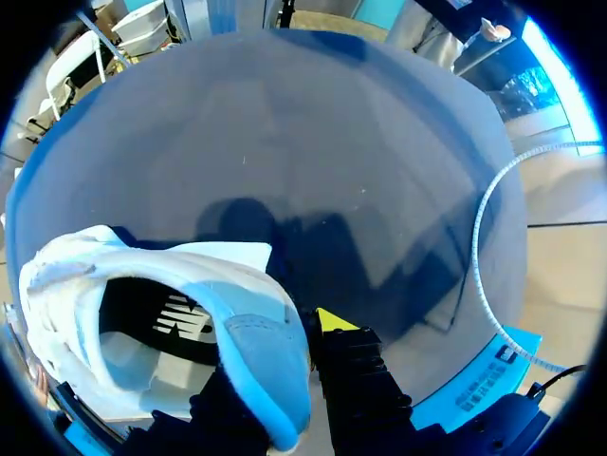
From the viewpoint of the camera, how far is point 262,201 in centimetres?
17.1

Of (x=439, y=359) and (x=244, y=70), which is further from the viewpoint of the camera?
(x=439, y=359)

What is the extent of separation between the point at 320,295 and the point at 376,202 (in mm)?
107

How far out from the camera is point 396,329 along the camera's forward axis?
194 mm

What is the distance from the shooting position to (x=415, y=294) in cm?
20.0

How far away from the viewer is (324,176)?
7.19 inches

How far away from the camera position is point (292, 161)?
0.582 feet

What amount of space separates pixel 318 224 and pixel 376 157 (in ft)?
0.326

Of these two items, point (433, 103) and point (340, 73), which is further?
point (433, 103)

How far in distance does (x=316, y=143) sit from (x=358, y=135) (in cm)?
5.1

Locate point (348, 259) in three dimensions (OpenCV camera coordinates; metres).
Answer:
(0.044, 0.026, 0.184)

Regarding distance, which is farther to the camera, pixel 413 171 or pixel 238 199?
pixel 413 171

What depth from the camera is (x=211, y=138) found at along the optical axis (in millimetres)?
163

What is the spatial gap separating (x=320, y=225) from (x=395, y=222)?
0.084 meters

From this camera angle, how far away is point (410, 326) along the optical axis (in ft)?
0.650

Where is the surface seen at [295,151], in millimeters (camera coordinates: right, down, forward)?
(-6, -76, 178)

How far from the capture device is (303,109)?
18.1 centimetres

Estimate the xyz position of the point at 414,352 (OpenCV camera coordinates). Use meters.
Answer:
(0.151, 0.160, 0.201)

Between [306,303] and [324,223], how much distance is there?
7.5 centimetres

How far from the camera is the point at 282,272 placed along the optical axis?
17.2 cm

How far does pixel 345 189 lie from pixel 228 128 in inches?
5.10
